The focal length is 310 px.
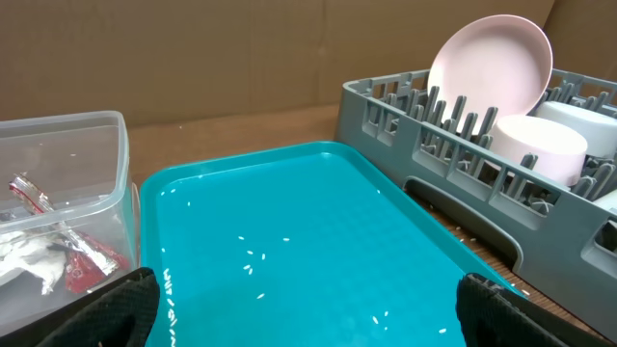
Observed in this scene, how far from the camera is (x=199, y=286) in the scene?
0.921ft

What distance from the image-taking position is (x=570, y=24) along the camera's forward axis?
2.619 ft

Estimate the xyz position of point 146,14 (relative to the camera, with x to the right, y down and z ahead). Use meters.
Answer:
(-0.250, -0.245, 0.475)

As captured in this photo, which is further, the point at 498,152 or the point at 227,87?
the point at 227,87

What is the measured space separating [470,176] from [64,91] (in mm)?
596

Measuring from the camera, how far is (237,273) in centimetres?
29.5

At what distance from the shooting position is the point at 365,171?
447 millimetres

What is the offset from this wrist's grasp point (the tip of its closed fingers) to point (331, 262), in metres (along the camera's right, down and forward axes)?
(0.023, 0.054, 0.217)

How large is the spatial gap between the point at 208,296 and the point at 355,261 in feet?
0.47

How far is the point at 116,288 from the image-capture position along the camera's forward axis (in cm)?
7.6

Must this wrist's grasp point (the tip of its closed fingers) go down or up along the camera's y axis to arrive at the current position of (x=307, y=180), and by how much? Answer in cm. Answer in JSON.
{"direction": "up", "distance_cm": 2.5}

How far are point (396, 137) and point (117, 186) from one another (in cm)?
32.0

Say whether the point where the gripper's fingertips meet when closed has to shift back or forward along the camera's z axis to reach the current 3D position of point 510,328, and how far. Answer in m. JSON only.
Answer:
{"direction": "back", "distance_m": 0.023}

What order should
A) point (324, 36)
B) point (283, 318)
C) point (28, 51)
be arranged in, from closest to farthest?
point (283, 318), point (28, 51), point (324, 36)

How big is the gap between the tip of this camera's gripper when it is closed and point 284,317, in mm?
187

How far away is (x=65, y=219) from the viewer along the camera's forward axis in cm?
20.1

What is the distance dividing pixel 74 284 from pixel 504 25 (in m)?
0.62

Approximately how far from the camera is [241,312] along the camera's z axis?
0.26m

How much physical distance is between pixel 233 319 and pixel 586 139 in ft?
1.57

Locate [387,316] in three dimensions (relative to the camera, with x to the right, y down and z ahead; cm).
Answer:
(6.6, 12.1, 26.6)

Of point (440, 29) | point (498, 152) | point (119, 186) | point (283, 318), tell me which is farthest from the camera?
point (440, 29)

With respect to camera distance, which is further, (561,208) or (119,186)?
(561,208)

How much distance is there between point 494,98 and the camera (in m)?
0.49

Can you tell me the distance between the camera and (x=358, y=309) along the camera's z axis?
27.0cm

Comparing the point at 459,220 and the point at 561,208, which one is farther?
the point at 459,220

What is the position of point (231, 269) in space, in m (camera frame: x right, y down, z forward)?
(-0.074, 0.091, 0.299)

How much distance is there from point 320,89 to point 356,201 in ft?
1.11
